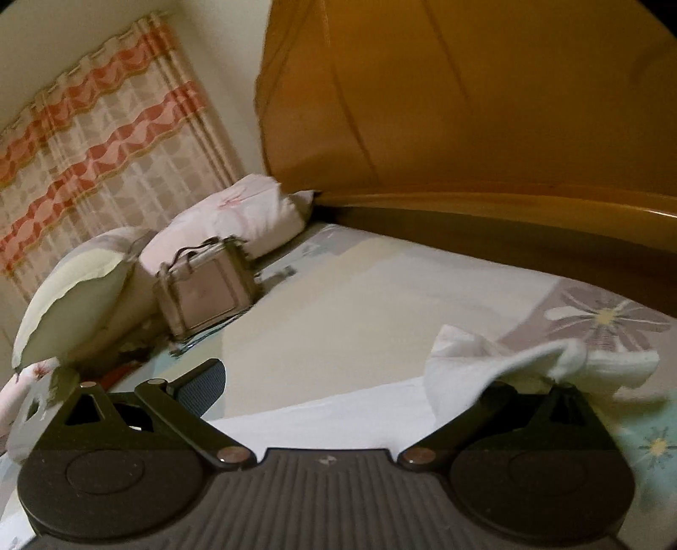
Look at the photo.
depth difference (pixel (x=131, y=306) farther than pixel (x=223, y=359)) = 223 millimetres
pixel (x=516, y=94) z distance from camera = 170 millimetres
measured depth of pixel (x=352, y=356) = 291 millimetres
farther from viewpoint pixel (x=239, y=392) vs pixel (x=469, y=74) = Pixel (x=239, y=392)
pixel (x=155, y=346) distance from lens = 630 millimetres
